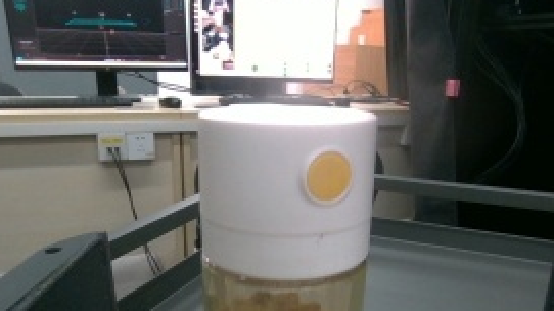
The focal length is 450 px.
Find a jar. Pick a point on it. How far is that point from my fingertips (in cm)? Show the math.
Where the fingertips would meet: pixel (321, 247), depth ≈ 11.4 cm
Jar: pixel (287, 279), depth ≈ 14.8 cm
Forward = object depth − fingertip depth = 14.8 − 11.4 = 3.4 cm
Right of the fingertips ≈ -0.9 cm
Down from the fingertips ≈ 1.3 cm
Total distance = √(forward² + right² + down²) = √(3.4² + (-0.9)² + 1.3²) = 3.7 cm
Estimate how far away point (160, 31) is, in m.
1.704
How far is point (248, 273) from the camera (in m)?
0.149
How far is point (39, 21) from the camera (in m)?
1.546
